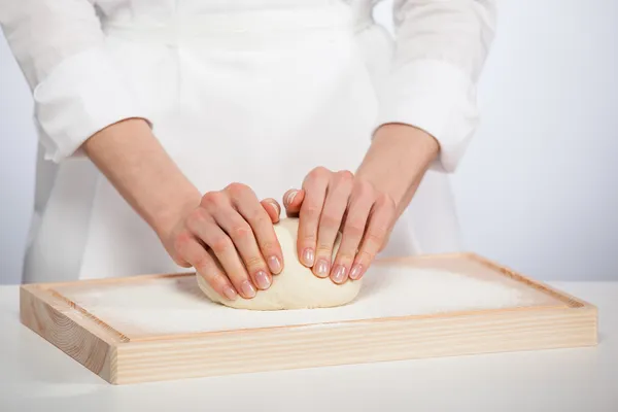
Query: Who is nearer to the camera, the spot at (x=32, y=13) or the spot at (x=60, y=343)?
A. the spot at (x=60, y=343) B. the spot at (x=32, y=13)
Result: A
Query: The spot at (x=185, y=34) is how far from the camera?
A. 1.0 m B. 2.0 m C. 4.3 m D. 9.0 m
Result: B
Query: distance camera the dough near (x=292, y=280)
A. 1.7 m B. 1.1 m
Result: A
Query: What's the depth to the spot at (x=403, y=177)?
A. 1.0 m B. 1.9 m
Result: B
